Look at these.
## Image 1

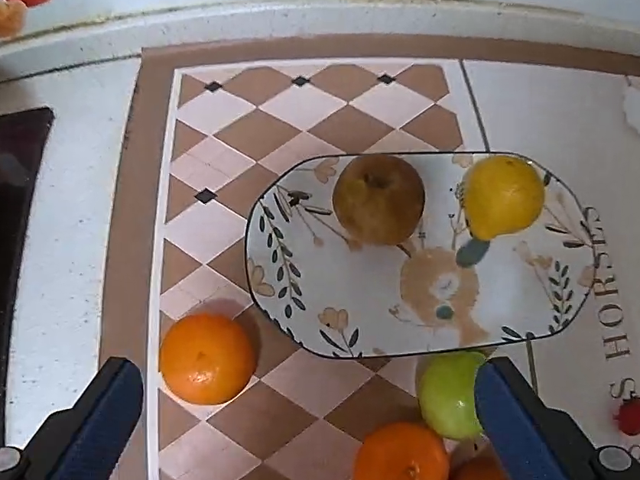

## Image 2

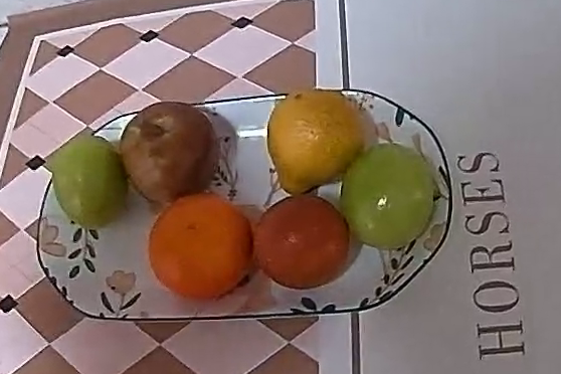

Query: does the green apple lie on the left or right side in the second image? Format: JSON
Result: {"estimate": "right"}
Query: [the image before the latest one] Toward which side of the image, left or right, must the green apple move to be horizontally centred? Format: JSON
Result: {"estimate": "left"}
